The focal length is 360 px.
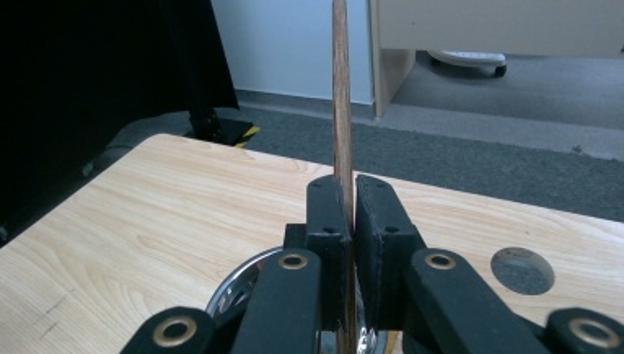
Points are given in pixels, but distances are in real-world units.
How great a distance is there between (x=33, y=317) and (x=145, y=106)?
1285mm

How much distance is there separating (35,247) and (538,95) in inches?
71.42

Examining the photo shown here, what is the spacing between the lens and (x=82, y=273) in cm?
38.2

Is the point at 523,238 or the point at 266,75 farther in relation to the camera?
the point at 266,75

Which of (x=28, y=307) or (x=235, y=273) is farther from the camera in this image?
(x=28, y=307)

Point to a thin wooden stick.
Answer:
(341, 110)

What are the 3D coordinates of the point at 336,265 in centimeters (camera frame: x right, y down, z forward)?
(0.5, 1.9, 7.7)

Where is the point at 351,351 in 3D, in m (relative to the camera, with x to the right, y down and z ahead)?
(0.009, 0.041, 0.081)

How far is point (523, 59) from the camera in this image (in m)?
1.82

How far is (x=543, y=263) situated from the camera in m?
0.31

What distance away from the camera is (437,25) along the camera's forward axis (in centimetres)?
127.0

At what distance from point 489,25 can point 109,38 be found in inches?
52.48

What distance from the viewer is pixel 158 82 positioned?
147.7 cm

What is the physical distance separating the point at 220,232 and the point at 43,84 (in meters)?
1.18

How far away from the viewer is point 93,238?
420mm

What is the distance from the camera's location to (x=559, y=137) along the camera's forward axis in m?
1.33

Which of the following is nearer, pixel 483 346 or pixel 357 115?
pixel 483 346

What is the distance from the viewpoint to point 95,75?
1.29 metres
